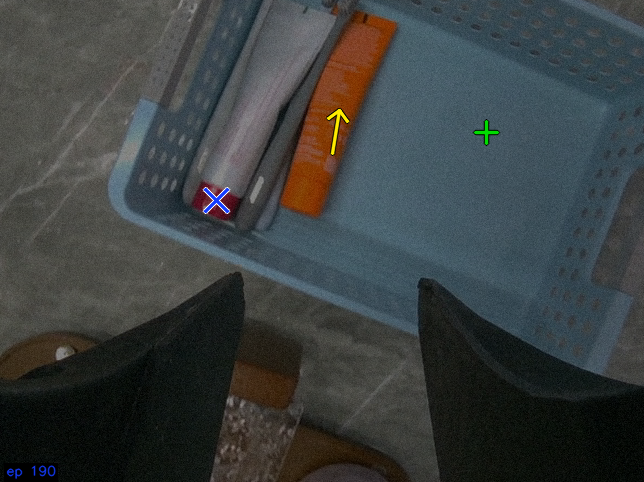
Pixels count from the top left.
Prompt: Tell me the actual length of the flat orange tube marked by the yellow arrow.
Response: I'd put the flat orange tube marked by the yellow arrow at 15.0 cm.

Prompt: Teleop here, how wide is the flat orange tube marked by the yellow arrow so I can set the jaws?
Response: Probably around 3.4 cm.

